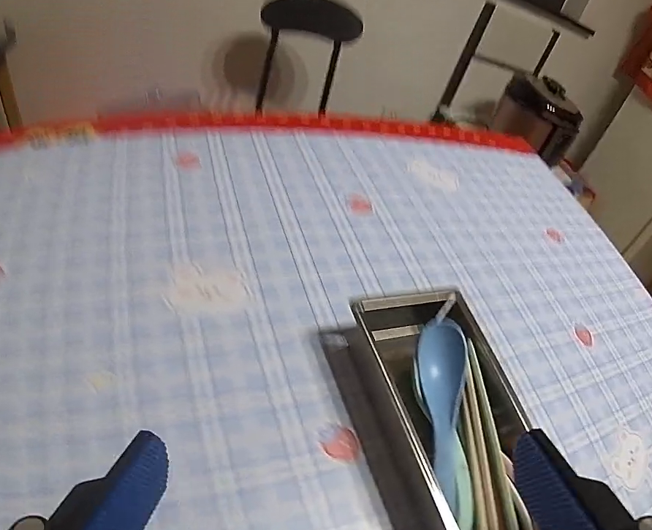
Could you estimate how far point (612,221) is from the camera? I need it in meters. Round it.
1.65 m
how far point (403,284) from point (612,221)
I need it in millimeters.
1718 mm
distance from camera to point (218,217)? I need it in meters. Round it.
0.40 m
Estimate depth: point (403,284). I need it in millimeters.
395 mm
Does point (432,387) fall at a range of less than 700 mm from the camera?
yep
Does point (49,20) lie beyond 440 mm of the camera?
yep
